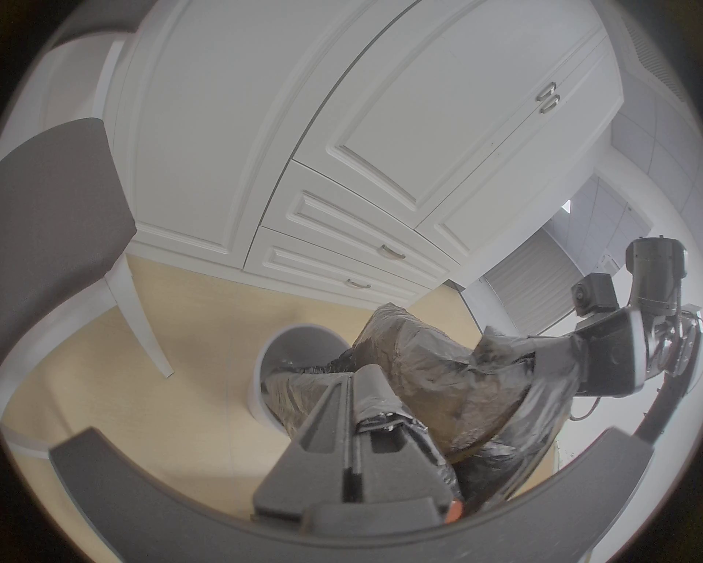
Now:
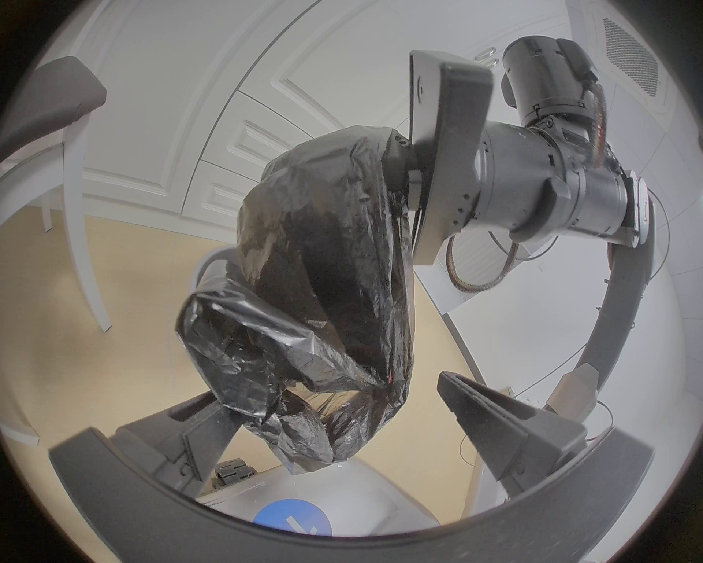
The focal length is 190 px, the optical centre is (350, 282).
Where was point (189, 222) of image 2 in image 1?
[251, 276]
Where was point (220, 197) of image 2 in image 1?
[280, 257]
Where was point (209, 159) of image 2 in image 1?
[268, 225]
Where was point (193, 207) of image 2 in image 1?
[254, 265]
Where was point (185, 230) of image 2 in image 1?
[247, 282]
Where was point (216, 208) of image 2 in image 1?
[277, 266]
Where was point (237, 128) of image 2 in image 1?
[295, 197]
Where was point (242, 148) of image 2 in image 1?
[301, 216]
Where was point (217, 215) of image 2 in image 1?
[277, 272]
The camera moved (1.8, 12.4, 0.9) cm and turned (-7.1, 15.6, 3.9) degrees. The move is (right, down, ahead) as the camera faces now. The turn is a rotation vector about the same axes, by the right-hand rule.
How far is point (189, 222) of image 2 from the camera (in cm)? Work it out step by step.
In image 1: (251, 276)
Lens distortion: too large to triangulate
Estimated depth ≈ 45.3 cm
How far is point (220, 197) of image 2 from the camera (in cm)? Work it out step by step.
In image 1: (280, 257)
Lens distortion: too large to triangulate
Estimated depth ≈ 44.1 cm
